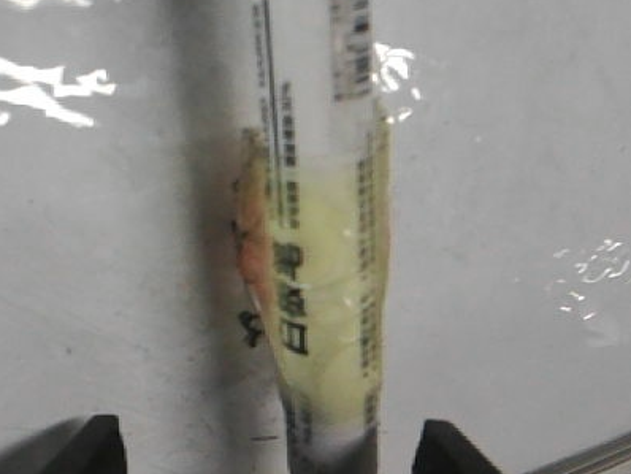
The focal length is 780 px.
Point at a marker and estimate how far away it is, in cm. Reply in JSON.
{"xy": [322, 221], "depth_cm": 10.4}
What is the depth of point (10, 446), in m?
0.109
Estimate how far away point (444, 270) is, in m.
0.154
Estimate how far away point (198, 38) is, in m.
0.106
